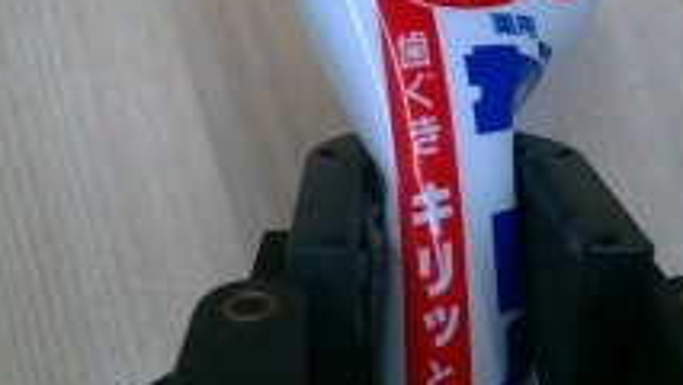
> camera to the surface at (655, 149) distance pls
~133 millimeters.
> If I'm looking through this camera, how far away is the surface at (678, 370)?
~61 millimeters.
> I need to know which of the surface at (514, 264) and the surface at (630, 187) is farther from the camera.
The surface at (630, 187).
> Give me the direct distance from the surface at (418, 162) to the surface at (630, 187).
~68 millimeters.
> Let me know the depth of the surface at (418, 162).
~83 millimeters.
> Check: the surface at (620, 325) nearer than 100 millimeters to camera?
Yes.
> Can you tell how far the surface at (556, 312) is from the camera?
~76 millimeters.
